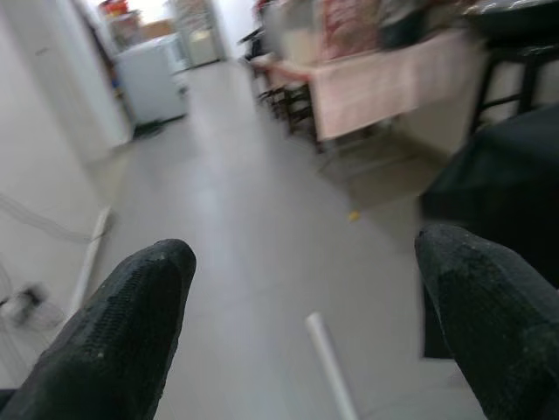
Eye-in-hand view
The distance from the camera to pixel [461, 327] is 77 millimetres.
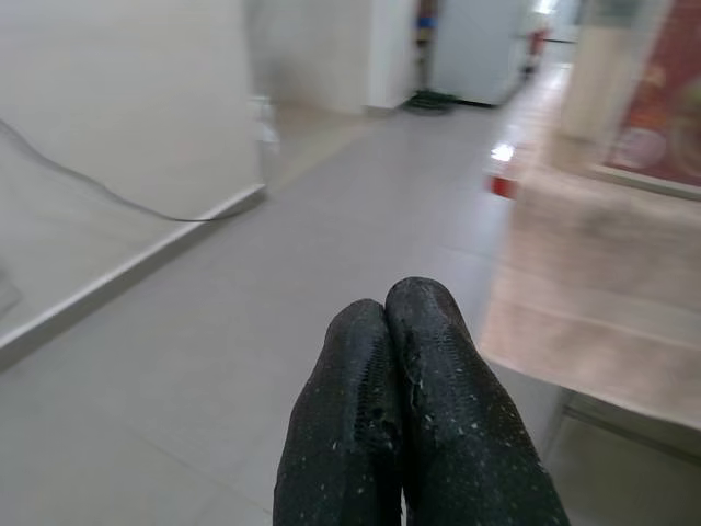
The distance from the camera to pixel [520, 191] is 427 millimetres.
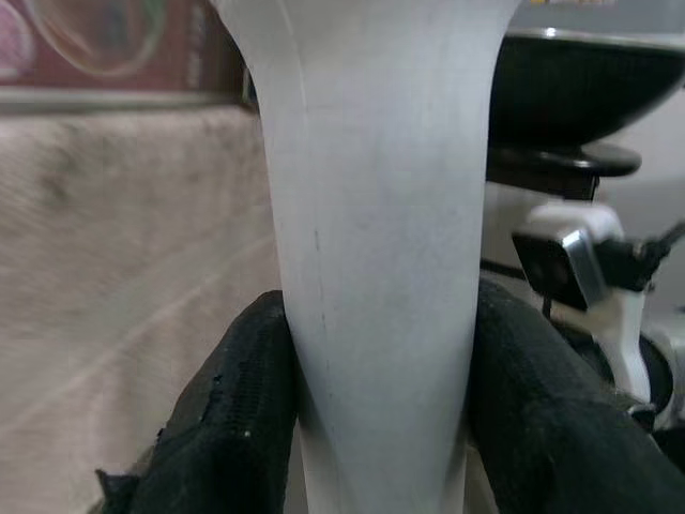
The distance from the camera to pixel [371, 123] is 63 millimetres.
